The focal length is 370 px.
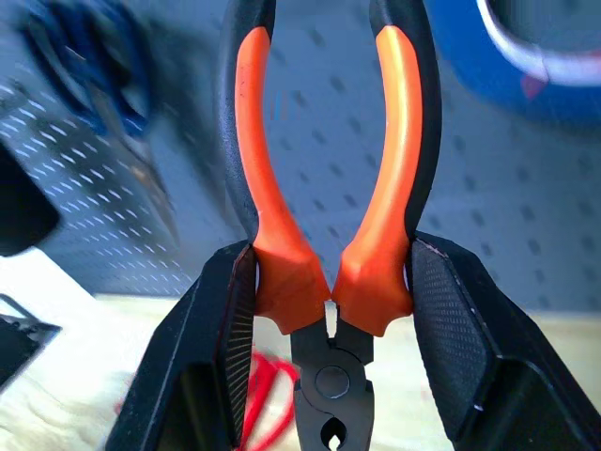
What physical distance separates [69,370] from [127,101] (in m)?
0.39

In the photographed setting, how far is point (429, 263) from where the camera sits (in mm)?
81

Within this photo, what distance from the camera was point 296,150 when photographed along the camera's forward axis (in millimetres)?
229

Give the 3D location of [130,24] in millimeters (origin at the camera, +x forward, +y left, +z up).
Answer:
(210, 95, 114)

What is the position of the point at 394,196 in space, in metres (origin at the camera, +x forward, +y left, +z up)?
(0.087, -0.023, 0.007)

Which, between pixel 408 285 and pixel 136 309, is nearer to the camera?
pixel 408 285

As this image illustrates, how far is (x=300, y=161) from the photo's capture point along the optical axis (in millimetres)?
233

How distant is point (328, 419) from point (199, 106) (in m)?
0.20

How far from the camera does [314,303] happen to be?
3.63 inches

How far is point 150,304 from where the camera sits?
477 millimetres

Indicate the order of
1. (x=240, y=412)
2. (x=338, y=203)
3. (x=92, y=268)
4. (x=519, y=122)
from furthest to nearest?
(x=92, y=268) > (x=338, y=203) > (x=519, y=122) > (x=240, y=412)

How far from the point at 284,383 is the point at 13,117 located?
331mm

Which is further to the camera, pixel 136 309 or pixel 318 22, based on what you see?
pixel 136 309

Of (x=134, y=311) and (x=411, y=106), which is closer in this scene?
(x=411, y=106)

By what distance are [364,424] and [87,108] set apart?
0.25m

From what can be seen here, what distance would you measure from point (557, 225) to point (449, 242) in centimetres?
15.4

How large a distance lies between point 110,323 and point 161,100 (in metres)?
0.37

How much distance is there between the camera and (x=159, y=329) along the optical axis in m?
0.07

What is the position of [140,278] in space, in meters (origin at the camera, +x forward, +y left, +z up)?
(0.465, 0.196, -0.068)

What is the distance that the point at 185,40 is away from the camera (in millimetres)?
205

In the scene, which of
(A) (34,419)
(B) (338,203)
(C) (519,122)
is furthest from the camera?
(A) (34,419)

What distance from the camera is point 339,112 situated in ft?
0.66

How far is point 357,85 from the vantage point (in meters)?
0.18
